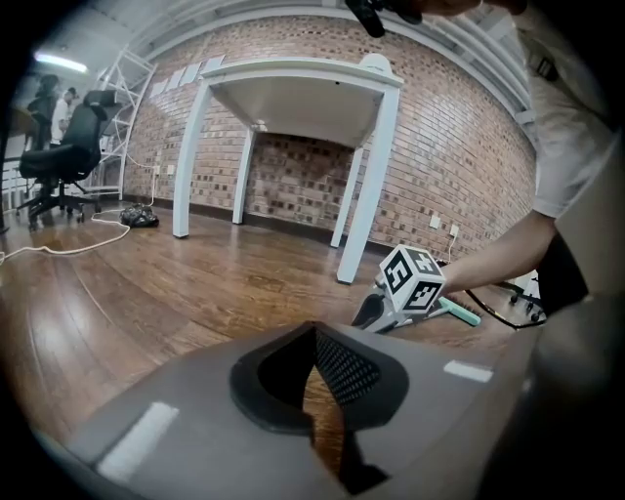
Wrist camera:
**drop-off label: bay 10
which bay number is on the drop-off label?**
the drop-off label says bay 10.

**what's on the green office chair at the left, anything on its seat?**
the chair is black, not green

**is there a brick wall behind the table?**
yes, there's a brick wall behind it.

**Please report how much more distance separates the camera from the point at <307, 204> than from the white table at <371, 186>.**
609 millimeters, approximately.

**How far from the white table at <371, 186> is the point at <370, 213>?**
Somewhere around 84 millimeters.

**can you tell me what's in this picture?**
a fisheye view of a room with a wooden floor, a white table by a brick wall, a black office chair off to the left, and someone's arm near a cube with black and white markers.

